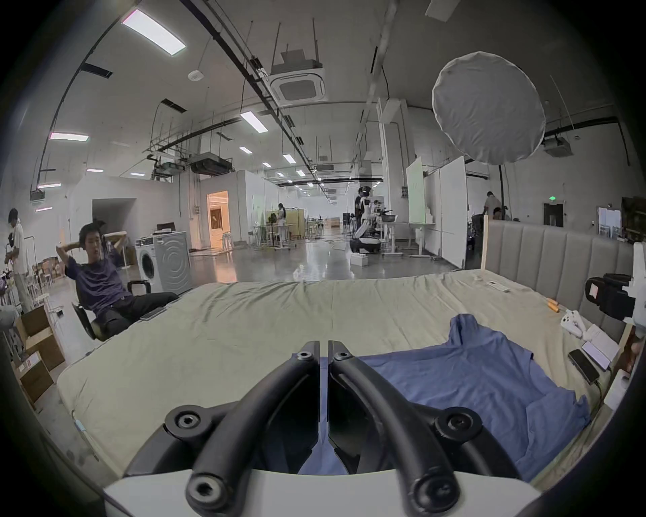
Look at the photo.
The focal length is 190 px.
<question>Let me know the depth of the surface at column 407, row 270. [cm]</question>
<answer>I'd say 290.1 cm.</answer>
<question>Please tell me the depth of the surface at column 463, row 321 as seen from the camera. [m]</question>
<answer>Depth: 0.486 m.</answer>
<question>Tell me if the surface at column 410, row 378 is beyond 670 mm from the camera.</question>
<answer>No</answer>
